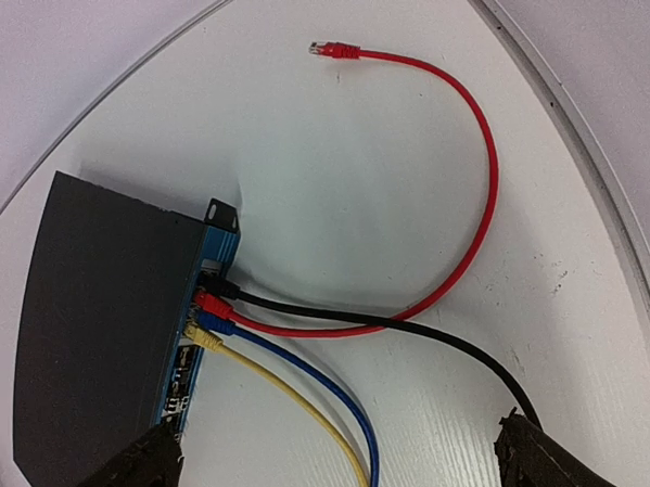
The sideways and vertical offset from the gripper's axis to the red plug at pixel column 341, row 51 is 5 mm right and 121 mm up.
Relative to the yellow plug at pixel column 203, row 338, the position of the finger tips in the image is lower.
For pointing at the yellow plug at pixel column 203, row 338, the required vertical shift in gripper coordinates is down.
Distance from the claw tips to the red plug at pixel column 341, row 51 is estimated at 293 mm.
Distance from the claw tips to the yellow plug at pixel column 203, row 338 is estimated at 202 mm.
